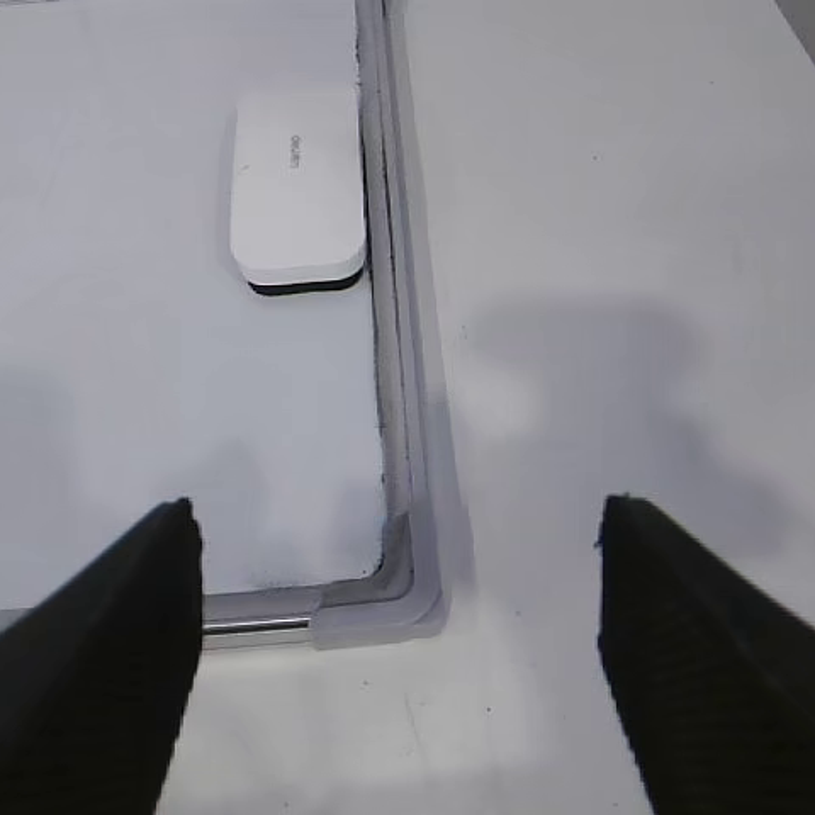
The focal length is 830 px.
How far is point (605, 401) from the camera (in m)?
0.36
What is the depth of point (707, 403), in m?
0.36
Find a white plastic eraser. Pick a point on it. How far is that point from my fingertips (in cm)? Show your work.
Where the fingertips would meet: at (396, 551), depth ≈ 12.1 cm
White plastic eraser: at (296, 187), depth ≈ 41.1 cm
Ahead = object depth − fingertip depth = 41.1 − 12.1 = 29.0 cm
Right of the fingertips ≈ -5.2 cm
Down from the fingertips ≈ -11.9 cm
Straight-line distance = √(ahead² + right² + down²) = √(29.0² + (-5.2)² + (-11.9)²) = 31.8 cm
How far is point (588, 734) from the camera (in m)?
0.29
